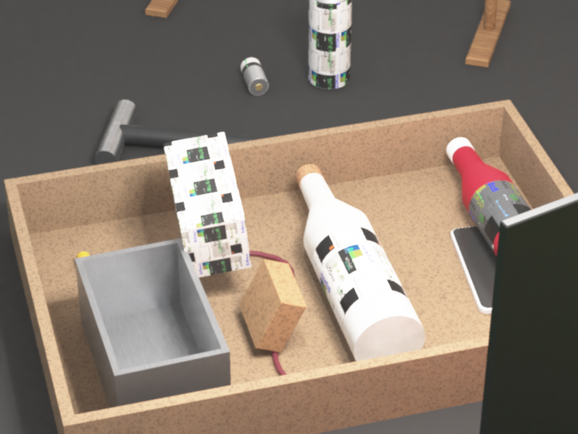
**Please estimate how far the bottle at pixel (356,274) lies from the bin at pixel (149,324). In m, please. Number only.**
0.23

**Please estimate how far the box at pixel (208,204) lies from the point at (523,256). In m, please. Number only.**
0.64

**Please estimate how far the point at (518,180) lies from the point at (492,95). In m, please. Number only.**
0.19

